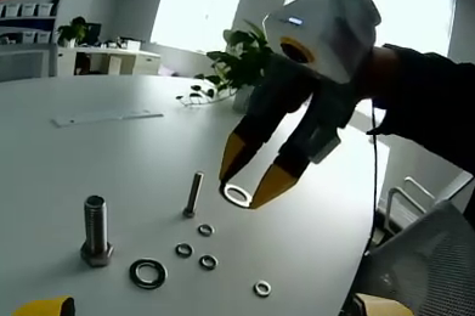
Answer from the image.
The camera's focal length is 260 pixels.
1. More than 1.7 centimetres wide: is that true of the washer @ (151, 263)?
yes
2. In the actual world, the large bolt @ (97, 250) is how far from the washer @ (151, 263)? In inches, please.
2.2 inches
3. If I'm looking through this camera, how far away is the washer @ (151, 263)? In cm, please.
24.3 centimetres
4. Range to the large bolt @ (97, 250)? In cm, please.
21.7 centimetres
